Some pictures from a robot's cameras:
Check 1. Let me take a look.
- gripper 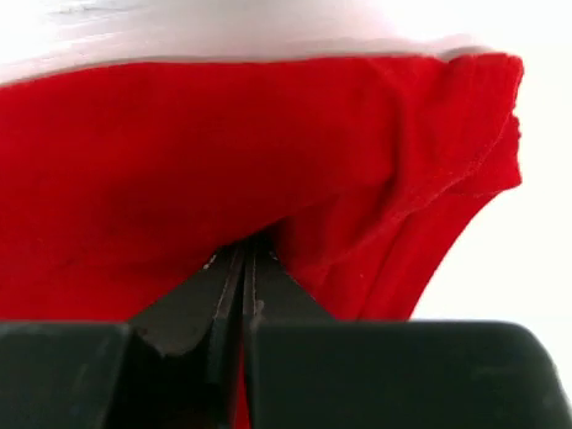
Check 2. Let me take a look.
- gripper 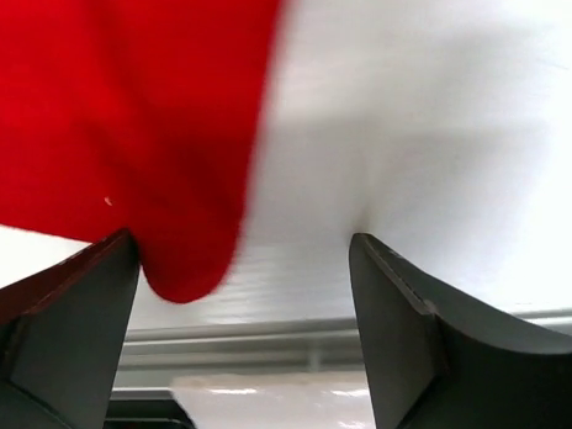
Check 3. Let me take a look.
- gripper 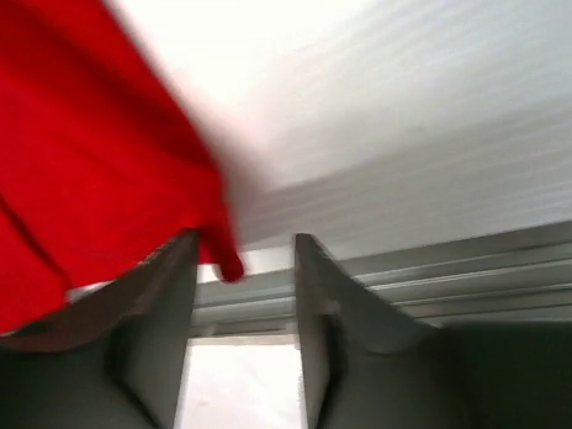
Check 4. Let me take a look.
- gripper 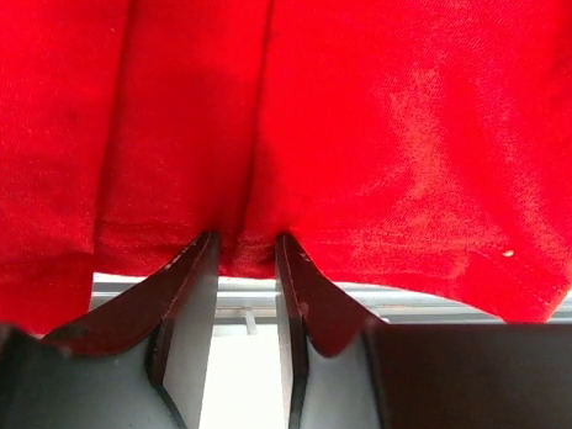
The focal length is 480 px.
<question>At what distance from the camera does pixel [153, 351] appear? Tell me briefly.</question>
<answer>I'd estimate 7.1 cm.</answer>
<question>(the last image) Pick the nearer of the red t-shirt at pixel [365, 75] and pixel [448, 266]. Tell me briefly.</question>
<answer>I'd say the red t-shirt at pixel [365, 75].</answer>
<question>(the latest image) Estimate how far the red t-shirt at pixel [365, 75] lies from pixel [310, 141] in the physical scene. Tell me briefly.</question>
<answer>It comes to 2.2 cm.</answer>
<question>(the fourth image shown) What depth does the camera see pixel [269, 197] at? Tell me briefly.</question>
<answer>About 13.7 cm from the camera.</answer>
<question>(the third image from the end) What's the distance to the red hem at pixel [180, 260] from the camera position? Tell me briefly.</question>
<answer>Its depth is about 16.2 cm.</answer>
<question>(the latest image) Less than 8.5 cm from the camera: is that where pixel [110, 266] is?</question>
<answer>No</answer>
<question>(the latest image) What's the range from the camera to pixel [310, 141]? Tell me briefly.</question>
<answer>Maybe 12.9 cm.</answer>
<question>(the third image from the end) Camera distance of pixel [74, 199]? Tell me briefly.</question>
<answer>Maybe 15.0 cm.</answer>
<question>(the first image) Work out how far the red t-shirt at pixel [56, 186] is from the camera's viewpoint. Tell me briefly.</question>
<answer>11.3 cm, roughly.</answer>
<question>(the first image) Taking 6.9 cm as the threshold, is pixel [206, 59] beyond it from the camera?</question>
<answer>Yes</answer>
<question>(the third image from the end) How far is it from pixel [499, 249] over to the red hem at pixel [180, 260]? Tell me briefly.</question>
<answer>It comes to 10.0 cm.</answer>
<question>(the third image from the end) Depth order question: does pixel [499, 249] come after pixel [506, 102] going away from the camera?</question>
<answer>Yes</answer>
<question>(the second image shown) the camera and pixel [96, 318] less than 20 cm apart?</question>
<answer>Yes</answer>
